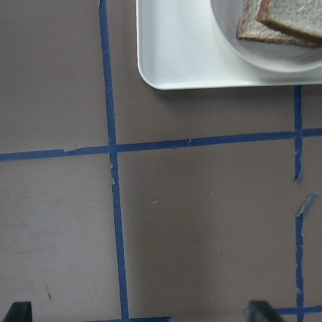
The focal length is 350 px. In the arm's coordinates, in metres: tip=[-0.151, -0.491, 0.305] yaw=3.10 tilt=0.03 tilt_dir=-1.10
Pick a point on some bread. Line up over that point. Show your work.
Bread: at (305, 14)
Going straight down, the gripper lands at: (124, 206)
Gap right in the picture ~ 0.210 m
Gap up in the picture ~ 0.224 m
Picture right, in the arm's axes = (cos(yaw), sin(yaw)) = (cos(3.10), sin(3.10)) = (-0.999, 0.042)
Picture up, in the arm's axes = (-sin(yaw), cos(yaw)) = (-0.042, -0.999)
Move = gap right * picture right + gap up * picture up = 0.210 * (-0.999, 0.042) + 0.224 * (-0.042, -0.999) = (-0.219, -0.215) m
Goal = tip + move = (-0.151, -0.491) + (-0.219, -0.215) = (-0.370, -0.706) m
Distance to move = sqrt((-0.219)**2 + (-0.215)**2) = 0.307 m
Lined up to begin with (within 0.02 m)? 0.307 >= 0.02, so no
